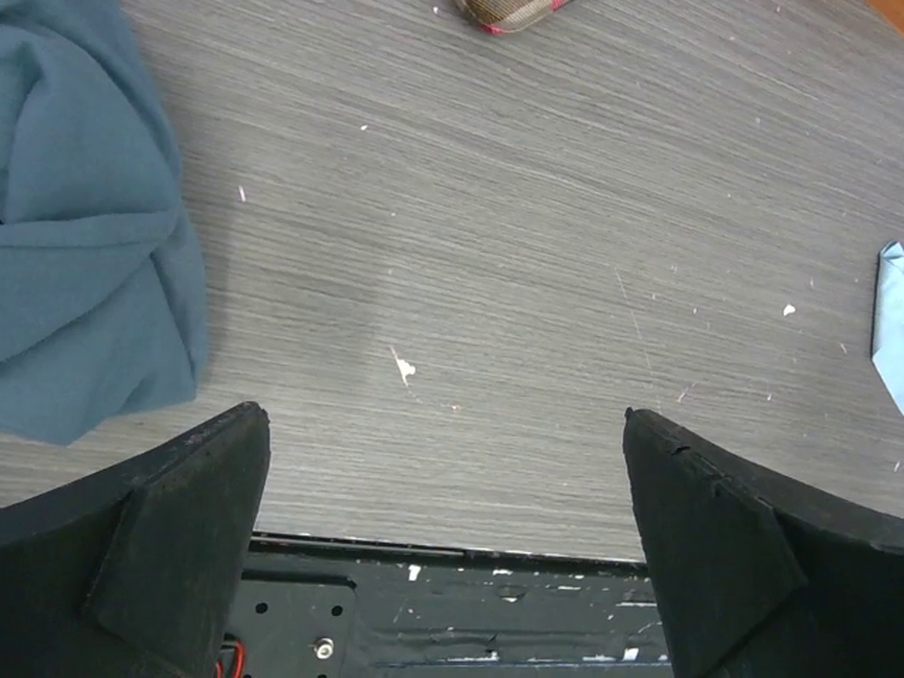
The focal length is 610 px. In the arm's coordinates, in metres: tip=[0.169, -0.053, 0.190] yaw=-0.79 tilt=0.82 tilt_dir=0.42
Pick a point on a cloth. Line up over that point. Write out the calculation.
Cloth: pixel (33, 271)
Where the gripper would land: (326, 339)
Error right in the image ≈ -0.106 m
Error up in the image ≈ 0.035 m
Image right, in the arm's axes = (cos(yaw), sin(yaw)) = (cos(-0.79), sin(-0.79)) = (0.704, -0.710)
Image up, in the arm's axes = (-sin(yaw), cos(yaw)) = (0.710, 0.704)
Move = error right × image right + error up × image up = -0.106 × (0.704, -0.710) + 0.035 × (0.710, 0.704) = (-0.050, 0.100) m
Goal = tip + move = (0.169, -0.053) + (-0.050, 0.100) = (0.119, 0.047) m
Length of the move = √((-0.050)² + 0.100²) = 0.112 m
Lined up before the move (within 0.02 m)? 0.112 ≥ 0.02, so no
